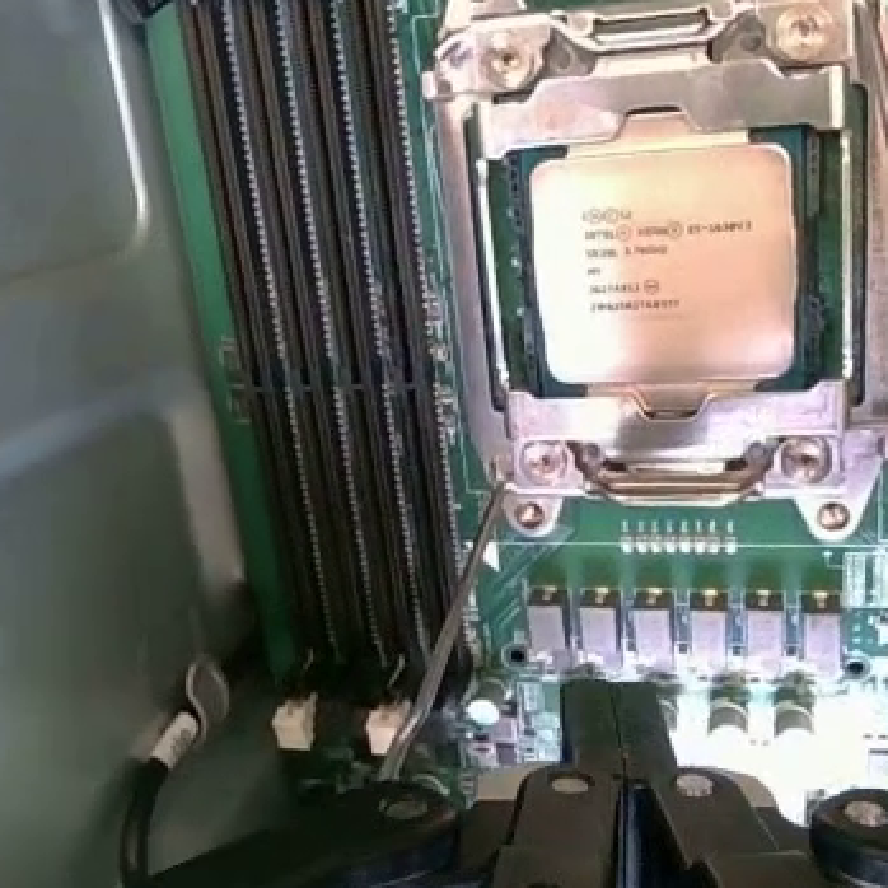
How broad is the cpu?
A. 4.4 centimetres
B. 2.0 centimetres
Answer: A.
Please tell me the depth of the cpu as seen from the camera.
A. 28.2 centimetres
B. 16.7 centimetres
C. 9.8 centimetres
Answer: B.
